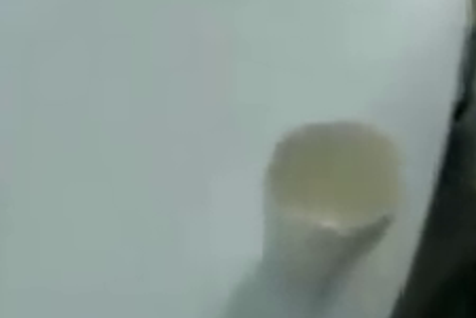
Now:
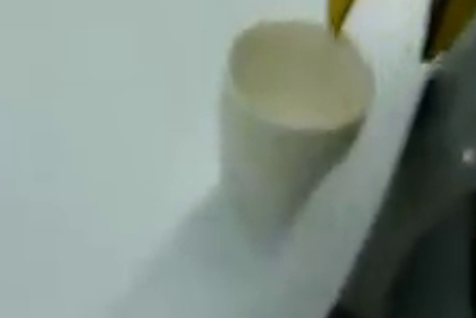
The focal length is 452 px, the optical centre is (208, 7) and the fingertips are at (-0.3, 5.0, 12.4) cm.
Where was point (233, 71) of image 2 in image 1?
[274, 169]
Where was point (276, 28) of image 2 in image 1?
[314, 130]
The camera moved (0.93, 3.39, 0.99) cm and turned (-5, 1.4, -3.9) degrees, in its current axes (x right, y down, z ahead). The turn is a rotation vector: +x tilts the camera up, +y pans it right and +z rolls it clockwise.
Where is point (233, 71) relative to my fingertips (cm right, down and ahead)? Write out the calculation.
Match in image 1: (274, 169)
Lens distortion: too large to triangulate
Estimated depth ≈ 21.5 cm
Right of the camera = (x - centre x) * depth / focal length = (233 - 208) * 21.5 / 452 = 1.2 cm
Down from the camera = (y - centre y) * depth / focal length = (71 - 7) * 21.5 / 452 = 3.0 cm
Offset = (right, down, depth) - fingertips = (1.2, 3.0, 21.5) - (-0.3, 5.0, 12.4) = (1.5, -2.0, 9.1) cm
Between the fingers? no
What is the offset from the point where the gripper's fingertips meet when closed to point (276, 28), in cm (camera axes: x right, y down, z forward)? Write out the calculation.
Match in image 1: (314, 130)
Lens distortion: small
Corrected for the turn = (314, 130) rotated by (5, -1.4, 3.9) degrees = (293, 94)
Disparity in y = 94 - 28 = 66 px
Pixels from centre = 94 - 7 = 87 px
Depth = (focal length * move down - pixels from centre * move ahead) / disparity = (452 * 3.39 - 87 * 0.99) / 66 = (1532.28 - 86.13) / 66 = 1446.15 / 66 = 21.9 cm
Right of the camera = (x - centre x) * depth / focal length = (276 - 208) * 21.9 / 452 = 3.3 cm
Down from the camera = (y - centre y) * depth / focal length = (28 - 7) * 21.9 / 452 = 1.0 cm
Offset = (right, down, depth) - fingertips = (3.3, 1.0, 21.9) - (-0.3, 5.0, 12.4) = (3.6, -4.0, 9.5) cm
Between the fingers? no
